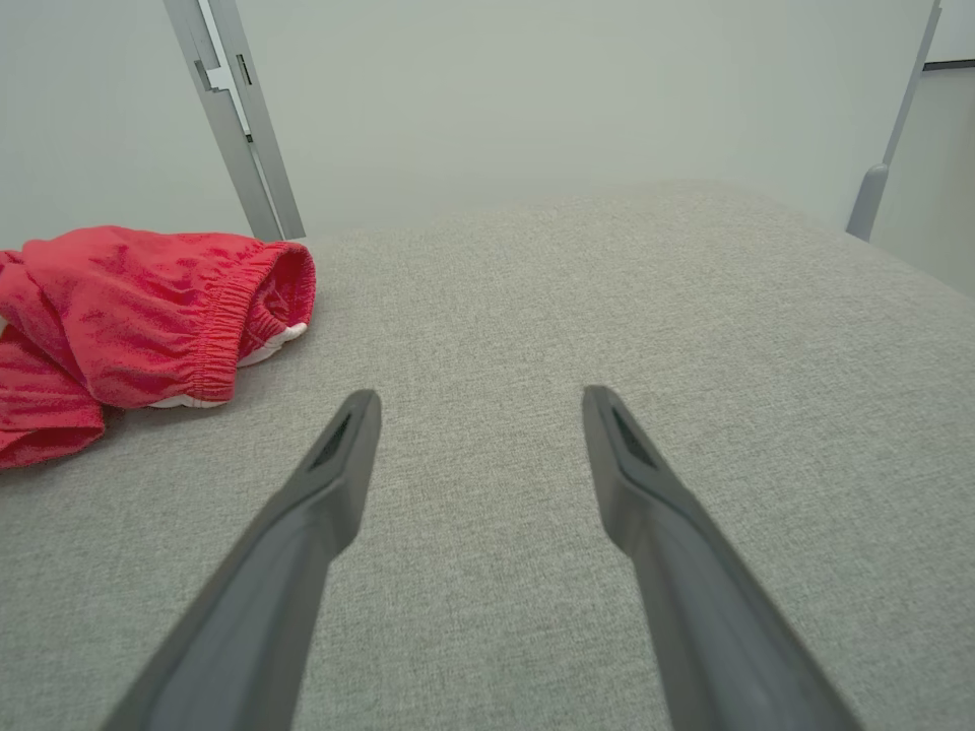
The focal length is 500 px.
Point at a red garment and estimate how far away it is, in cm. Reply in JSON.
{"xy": [139, 311], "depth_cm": 23.3}
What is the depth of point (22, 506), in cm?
22.3
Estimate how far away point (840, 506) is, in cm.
19.2
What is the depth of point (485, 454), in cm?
22.5
